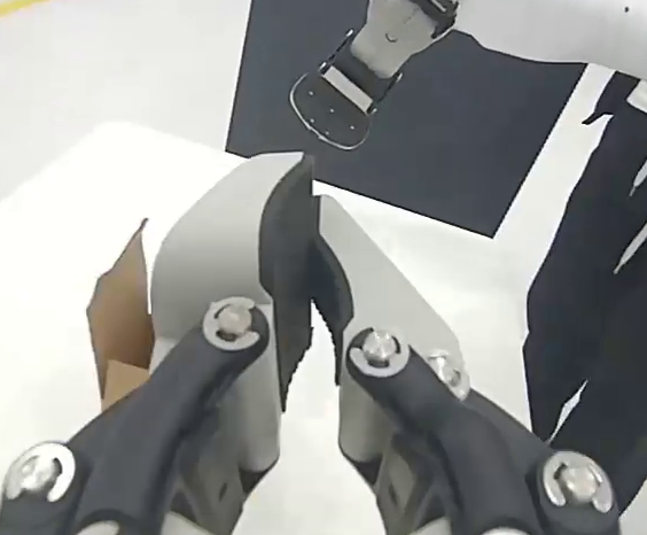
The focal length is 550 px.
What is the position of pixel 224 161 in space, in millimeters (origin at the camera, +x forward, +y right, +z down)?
(751, -138, -147)

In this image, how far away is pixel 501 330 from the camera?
2.072 feet

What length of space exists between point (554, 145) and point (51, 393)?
298.2 cm

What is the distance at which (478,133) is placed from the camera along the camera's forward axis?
123.9 centimetres

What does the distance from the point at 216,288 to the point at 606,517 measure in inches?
2.68

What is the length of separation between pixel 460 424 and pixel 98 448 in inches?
2.05

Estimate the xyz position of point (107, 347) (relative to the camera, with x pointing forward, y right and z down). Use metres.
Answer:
(0.354, -0.139, 0.051)

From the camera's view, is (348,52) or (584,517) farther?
(348,52)

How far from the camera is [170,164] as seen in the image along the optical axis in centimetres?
71.1

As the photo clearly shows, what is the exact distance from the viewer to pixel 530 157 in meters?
1.26

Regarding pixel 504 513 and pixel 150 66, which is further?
pixel 150 66

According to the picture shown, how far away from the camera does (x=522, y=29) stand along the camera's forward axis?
1.616 feet

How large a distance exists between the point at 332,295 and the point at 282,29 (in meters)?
1.21

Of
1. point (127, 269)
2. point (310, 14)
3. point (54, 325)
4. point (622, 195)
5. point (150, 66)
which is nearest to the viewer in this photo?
point (127, 269)

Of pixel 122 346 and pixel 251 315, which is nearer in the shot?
pixel 251 315

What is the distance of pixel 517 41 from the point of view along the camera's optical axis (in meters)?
0.51

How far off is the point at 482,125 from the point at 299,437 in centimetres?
96.3

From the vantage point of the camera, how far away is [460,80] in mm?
1172

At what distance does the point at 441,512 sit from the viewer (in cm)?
7.4

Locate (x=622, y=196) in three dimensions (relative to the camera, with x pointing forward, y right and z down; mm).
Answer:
(788, 430, -101)

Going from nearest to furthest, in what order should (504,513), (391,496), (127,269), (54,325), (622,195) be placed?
(504,513) < (391,496) < (127,269) < (54,325) < (622,195)

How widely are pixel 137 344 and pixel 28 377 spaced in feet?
0.38

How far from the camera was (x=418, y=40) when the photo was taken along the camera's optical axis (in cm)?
36.0
